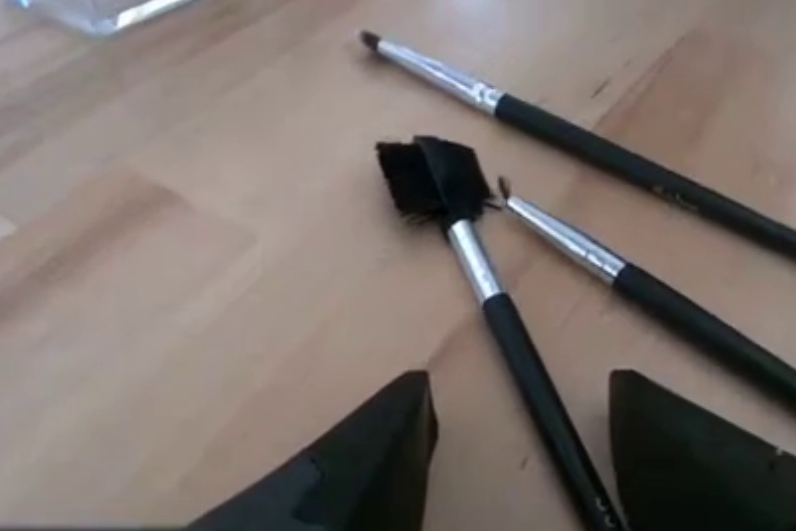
> Laying a cloth over one half of the frame, right or left, which half leaves the thin brush near (717, 337) uncovered?
left
> When the wrist drifts right in the image from above the long brush near (657, 170), is it going toward or away from the fan-tipped brush near (488, 299)?
away from
> Once the picture is rotated 180 degrees, which would have the larger top-origin y pixel value, the long brush near (657, 170) or the thin brush near (717, 337)?
the long brush
